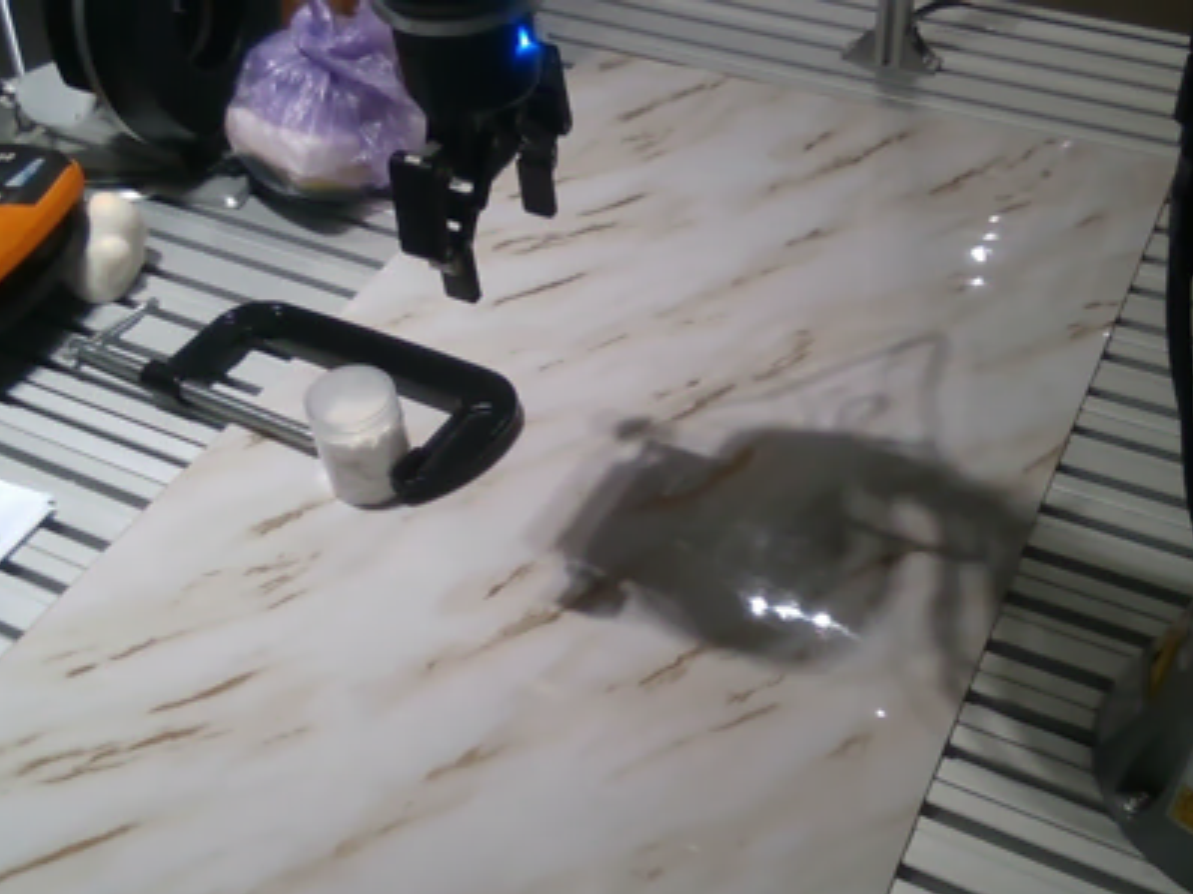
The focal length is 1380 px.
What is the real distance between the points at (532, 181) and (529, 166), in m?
0.010
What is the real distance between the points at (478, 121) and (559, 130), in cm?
9.3
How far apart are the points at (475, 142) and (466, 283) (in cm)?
8.2
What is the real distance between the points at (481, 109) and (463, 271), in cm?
9.9
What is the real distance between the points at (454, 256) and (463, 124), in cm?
7.4
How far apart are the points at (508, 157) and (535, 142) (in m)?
0.021
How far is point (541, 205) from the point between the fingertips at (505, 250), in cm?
4.3
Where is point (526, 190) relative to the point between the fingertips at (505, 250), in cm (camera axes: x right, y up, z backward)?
1.1, 4.1, -1.7
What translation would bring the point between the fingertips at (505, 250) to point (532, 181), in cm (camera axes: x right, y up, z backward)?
1.5, 4.4, -0.9
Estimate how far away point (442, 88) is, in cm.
71.5
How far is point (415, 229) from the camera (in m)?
0.757
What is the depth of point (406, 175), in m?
0.726
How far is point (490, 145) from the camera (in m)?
0.751
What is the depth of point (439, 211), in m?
0.737
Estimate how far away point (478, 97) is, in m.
0.718
